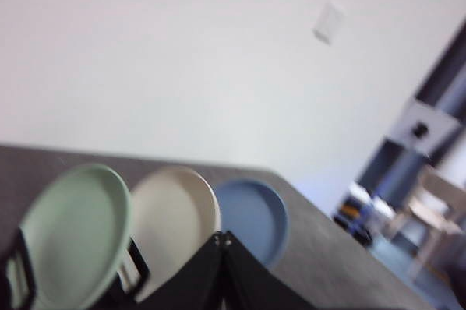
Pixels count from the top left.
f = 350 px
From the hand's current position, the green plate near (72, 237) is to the left.
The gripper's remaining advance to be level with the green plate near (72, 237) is 0.29 m.
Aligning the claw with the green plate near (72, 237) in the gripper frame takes 0.19 m to the left and 0.17 m down.
